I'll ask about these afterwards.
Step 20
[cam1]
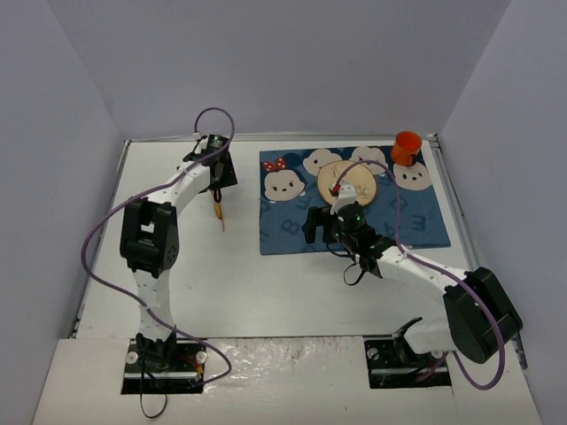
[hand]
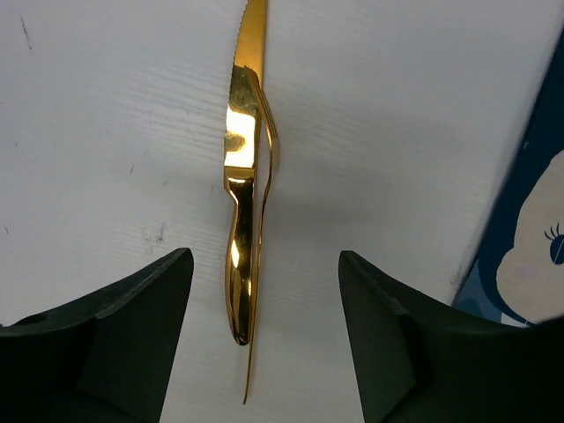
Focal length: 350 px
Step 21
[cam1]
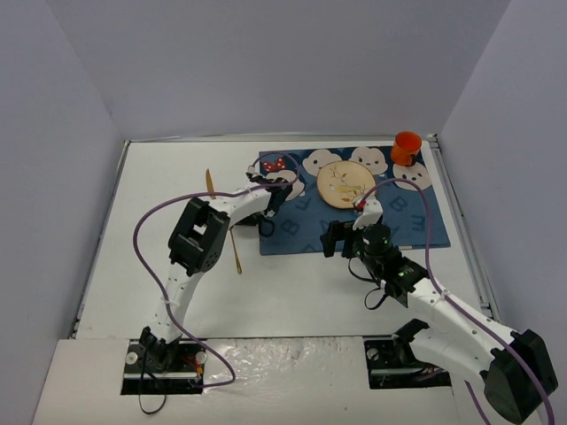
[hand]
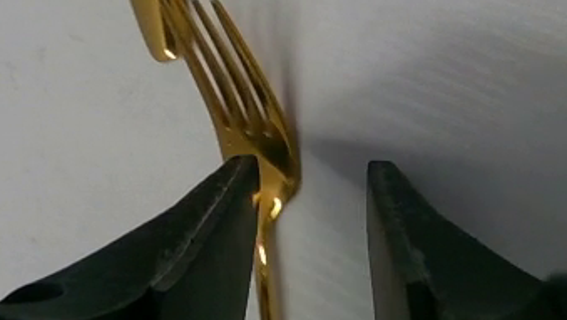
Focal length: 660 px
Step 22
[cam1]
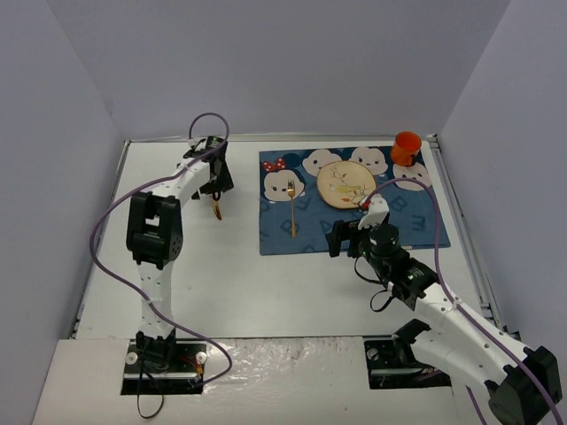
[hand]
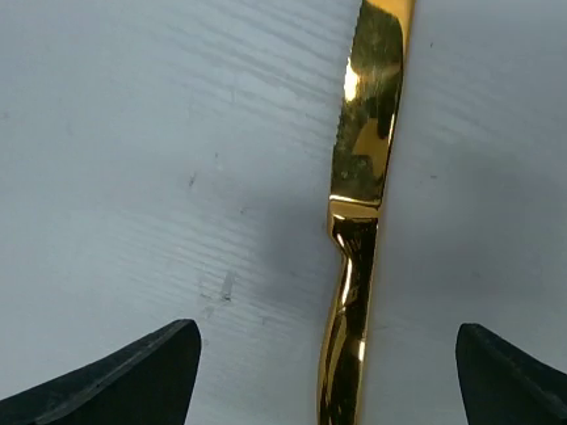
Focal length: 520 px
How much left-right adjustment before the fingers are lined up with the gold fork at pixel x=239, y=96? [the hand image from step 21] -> left by 1.8 centimetres
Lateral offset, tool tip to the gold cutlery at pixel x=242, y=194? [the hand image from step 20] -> left by 1.6 centimetres
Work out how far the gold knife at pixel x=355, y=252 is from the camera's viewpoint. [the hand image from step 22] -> around 18.3 centimetres
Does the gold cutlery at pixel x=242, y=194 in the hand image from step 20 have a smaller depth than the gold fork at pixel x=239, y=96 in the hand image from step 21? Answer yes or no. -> no
